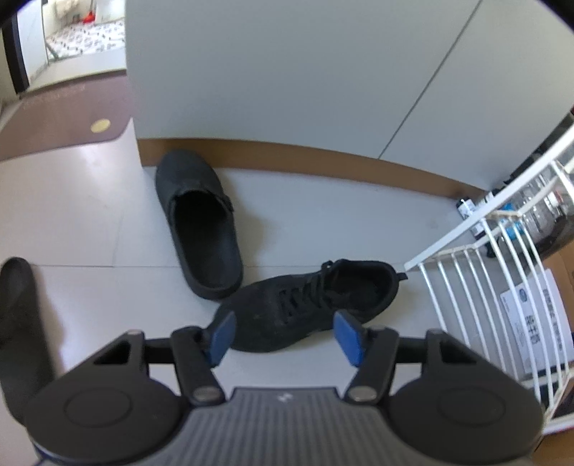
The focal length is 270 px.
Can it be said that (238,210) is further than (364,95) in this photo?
Yes

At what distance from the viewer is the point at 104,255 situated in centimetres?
40.5

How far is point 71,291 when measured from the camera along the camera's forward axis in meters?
0.358

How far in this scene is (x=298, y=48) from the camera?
31.3 centimetres

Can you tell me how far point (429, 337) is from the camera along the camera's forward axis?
8.8cm

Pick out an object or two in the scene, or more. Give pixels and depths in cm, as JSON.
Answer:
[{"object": "laced black sneaker", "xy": [305, 308], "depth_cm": 37.3}, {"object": "pale tiled floor", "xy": [108, 186], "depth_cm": 46.3}, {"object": "backless black clog", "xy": [201, 222], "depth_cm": 44.4}]

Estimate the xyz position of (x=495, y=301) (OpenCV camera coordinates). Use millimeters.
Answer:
(603, 137, 596)

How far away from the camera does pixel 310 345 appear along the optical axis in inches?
17.23

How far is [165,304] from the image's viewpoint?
40.5 centimetres

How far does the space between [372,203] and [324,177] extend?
132 mm

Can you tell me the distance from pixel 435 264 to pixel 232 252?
0.487 meters

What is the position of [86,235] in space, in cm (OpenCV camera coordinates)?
(-38.8, -3.7, 40.9)

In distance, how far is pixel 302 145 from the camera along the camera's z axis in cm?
50.7

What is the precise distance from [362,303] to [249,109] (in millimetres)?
375

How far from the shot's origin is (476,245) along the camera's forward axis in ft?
1.860

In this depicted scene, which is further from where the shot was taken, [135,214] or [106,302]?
[135,214]

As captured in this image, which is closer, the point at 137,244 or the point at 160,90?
the point at 160,90

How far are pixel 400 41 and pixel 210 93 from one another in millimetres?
320
